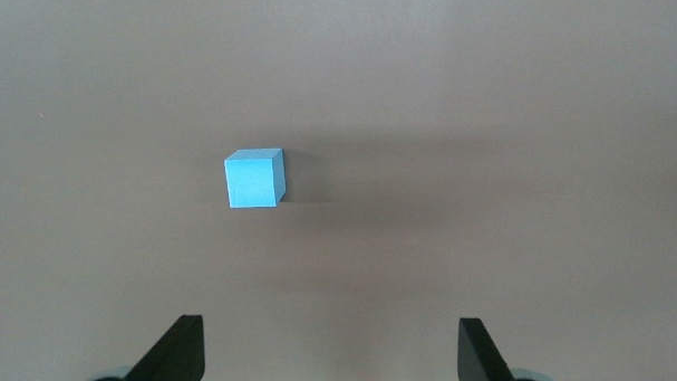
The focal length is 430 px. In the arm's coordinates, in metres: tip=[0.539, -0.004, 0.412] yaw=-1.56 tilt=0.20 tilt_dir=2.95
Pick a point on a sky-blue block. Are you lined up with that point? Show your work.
Sky-blue block: pixel (254, 179)
Spot straight below the gripper: (364, 118)
Offset right in the image: about -0.134 m
Offset up in the image: about -0.060 m
Image right, in the arm's axes = (cos(yaw), sin(yaw)) = (cos(-1.56), sin(-1.56)) = (0.011, -1.000)
Image up, in the arm's axes = (-sin(yaw), cos(yaw)) = (1.000, 0.011)
Move = offset right * image right + offset up * image up = -0.134 * (0.011, -1.000) + (-0.060) * (1.000, 0.011) = (-0.061, 0.133) m
Goal = tip + move = (0.539, -0.004) + (-0.061, 0.133) = (0.478, 0.129) m
Length of the move = sqrt((-0.061)^2 + 0.133^2) = 0.146 m
Lined up (within 0.02 m)? 0.146 >= 0.02, so no
